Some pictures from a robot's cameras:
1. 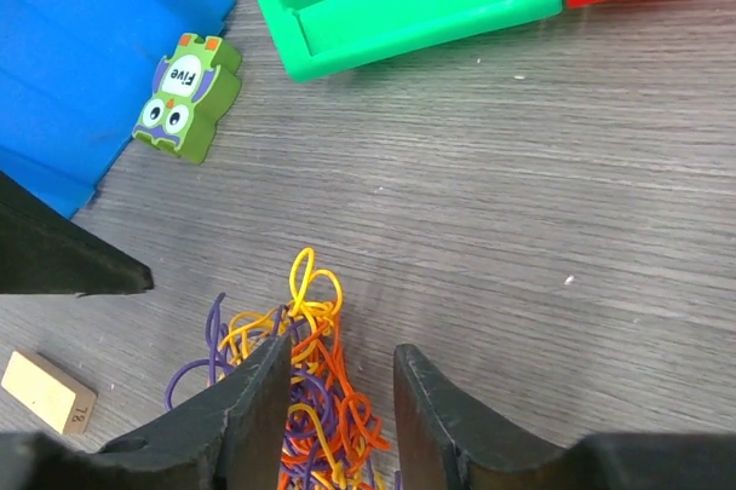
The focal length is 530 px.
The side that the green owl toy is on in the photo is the left.
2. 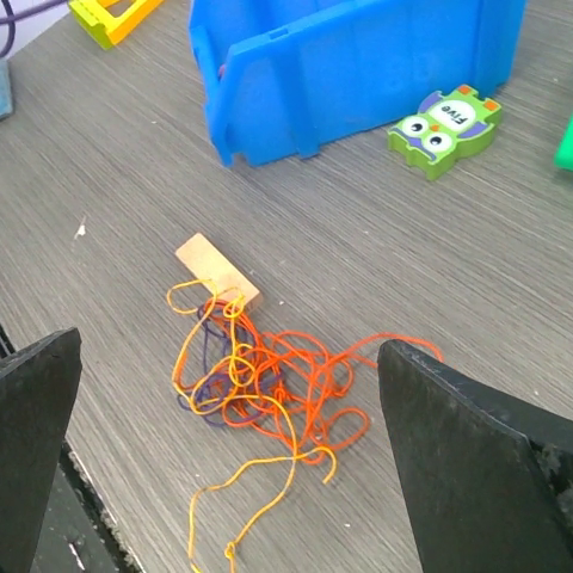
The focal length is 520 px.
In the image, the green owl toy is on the right.
